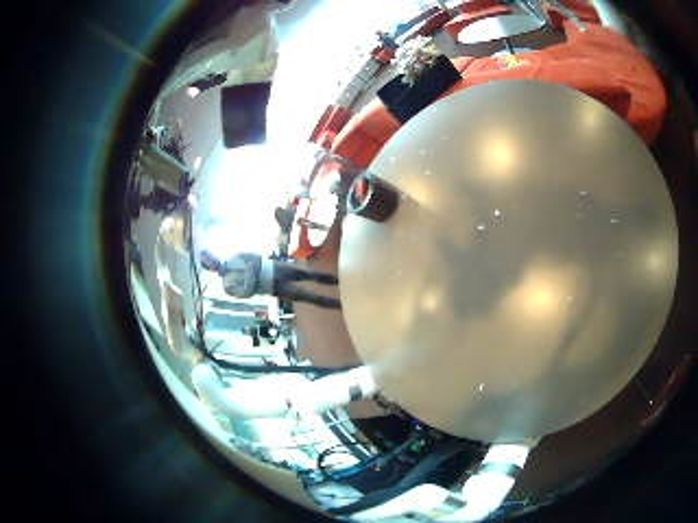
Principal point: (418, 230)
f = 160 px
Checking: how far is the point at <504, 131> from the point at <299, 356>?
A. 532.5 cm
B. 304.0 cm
A
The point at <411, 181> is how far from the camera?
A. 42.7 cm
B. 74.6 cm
A
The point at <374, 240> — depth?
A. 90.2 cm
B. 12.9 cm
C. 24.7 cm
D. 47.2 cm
D
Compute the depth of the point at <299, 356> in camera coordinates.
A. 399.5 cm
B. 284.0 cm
B
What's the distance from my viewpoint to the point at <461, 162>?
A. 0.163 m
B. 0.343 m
B
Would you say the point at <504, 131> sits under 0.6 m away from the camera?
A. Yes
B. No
A
